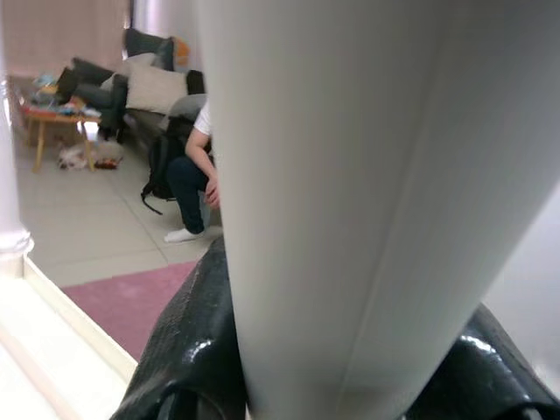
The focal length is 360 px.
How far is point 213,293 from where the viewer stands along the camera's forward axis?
0.063 meters

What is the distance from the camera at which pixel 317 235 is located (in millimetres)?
51

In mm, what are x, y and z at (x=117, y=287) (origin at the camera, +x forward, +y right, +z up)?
(447, -211, -100)

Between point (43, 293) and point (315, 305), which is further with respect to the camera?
point (43, 293)

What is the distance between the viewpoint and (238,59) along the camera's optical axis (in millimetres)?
46

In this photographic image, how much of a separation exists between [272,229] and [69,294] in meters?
0.454

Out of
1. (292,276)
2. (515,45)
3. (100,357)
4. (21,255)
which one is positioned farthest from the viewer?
(21,255)

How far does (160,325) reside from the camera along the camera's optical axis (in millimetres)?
61

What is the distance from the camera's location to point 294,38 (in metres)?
0.041

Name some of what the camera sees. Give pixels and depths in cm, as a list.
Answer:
- leg [350,175]: 4.5 cm

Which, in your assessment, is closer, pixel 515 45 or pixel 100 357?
pixel 515 45

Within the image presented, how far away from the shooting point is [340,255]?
2.04 inches

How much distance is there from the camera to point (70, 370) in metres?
0.323

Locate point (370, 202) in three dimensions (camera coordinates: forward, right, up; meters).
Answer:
(0.047, 0.012, 0.001)

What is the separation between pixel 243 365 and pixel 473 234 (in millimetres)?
43

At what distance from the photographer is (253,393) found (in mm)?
62

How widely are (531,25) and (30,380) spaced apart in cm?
41.1
